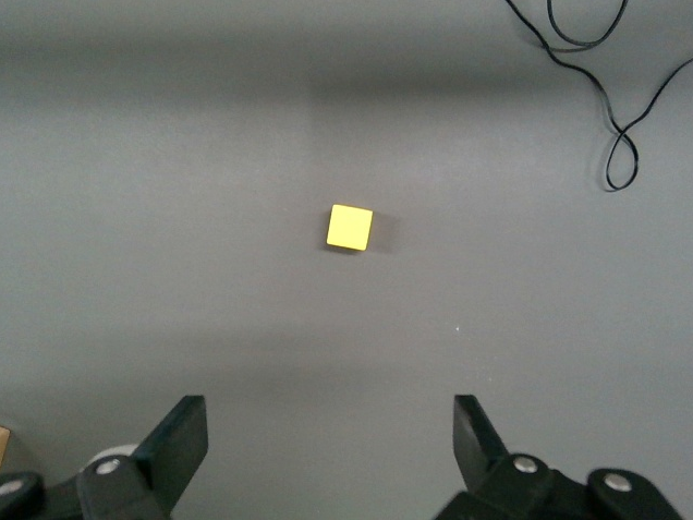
pixel of the block: (350, 228)
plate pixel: no plate visible
